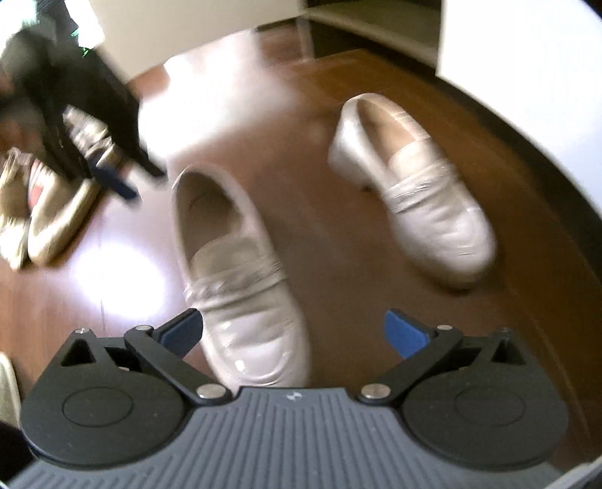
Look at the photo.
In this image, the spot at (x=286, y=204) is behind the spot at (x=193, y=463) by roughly 293 millimetres.
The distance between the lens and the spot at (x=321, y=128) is 393 millimetres.
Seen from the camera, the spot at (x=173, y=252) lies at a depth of 319 millimetres.
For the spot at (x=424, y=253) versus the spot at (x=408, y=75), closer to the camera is the spot at (x=424, y=253).
